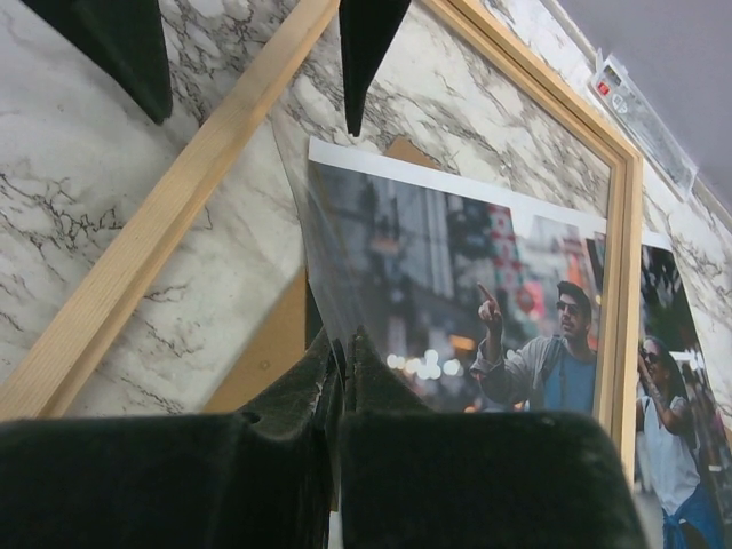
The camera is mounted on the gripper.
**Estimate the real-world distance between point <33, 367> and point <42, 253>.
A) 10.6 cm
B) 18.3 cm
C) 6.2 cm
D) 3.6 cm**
C) 6.2 cm

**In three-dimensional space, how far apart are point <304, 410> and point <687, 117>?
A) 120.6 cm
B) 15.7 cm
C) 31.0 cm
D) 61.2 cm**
D) 61.2 cm

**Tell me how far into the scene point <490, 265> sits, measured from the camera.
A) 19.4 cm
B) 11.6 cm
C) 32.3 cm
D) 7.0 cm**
C) 32.3 cm

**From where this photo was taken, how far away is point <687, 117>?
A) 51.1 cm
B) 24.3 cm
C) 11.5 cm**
A) 51.1 cm

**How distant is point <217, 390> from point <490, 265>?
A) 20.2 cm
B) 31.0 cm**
A) 20.2 cm

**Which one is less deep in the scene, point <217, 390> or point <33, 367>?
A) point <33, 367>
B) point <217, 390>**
A) point <33, 367>

